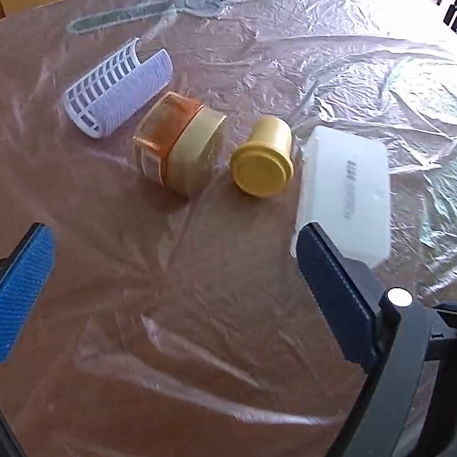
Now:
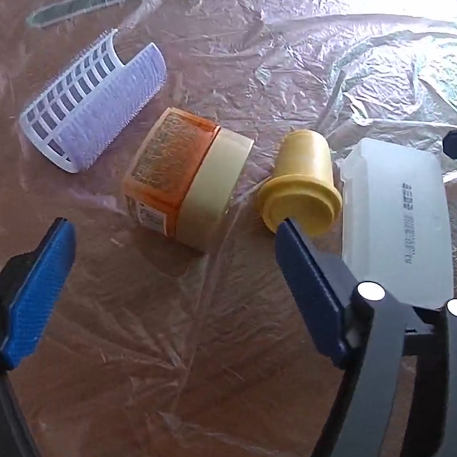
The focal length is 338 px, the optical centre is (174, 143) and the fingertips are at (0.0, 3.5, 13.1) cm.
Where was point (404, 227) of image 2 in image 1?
[346, 192]
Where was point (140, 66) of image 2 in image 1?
[153, 65]
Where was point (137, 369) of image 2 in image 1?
[129, 282]
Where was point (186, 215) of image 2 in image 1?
[173, 165]
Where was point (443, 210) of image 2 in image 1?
[385, 185]
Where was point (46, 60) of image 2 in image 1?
[82, 58]
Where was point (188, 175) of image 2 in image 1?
[174, 136]
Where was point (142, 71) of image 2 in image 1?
[155, 69]
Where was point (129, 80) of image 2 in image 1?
[145, 76]
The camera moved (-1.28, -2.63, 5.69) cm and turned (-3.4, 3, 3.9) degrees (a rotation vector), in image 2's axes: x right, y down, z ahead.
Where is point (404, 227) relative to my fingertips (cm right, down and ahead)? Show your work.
Match in image 1: (346, 192)
Lens distortion: too large to triangulate
Depth ~ 12.1 cm
Right of the camera ~ 10.3 cm
Down from the camera ~ 3.7 cm
Offset = (right, down, depth) - fingertips = (10.3, 3.7, 12.1) - (0.0, 3.5, 13.1) = (10.3, 0.2, -1.0) cm
Between the fingers? no
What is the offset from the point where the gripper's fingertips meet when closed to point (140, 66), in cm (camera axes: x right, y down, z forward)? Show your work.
Match in image 1: (153, 65)
Lens distortion: small
Corrected for the turn = (153, 65) rotated by (3.4, -3, -3.9) degrees = (129, 45)
Shift in y = 45 - 66 = -21 px
Pixels from centre = 45 - 143 = -98 px
Depth = (focal length * move down - pixels from centre * move ahead) / shift = (338 * (-2.63) - (-98) * 5.69) / (-21) = (-888.94 - (-557.62)) / (-21) = -331.32 / (-21) = 15.8 cm
Right of the camera = (x - centre x) * depth / focal length = (140 - 174) * 15.8 / 338 = -1.6 cm
Down from the camera = (y - centre y) * depth / focal length = (66 - 143) * 15.8 / 338 = -3.6 cm
Offset = (right, down, depth) - fingertips = (-1.6, -3.6, 15.8) - (0.0, 3.5, 13.1) = (-1.6, -7.1, 2.7) cm
Between the fingers? no
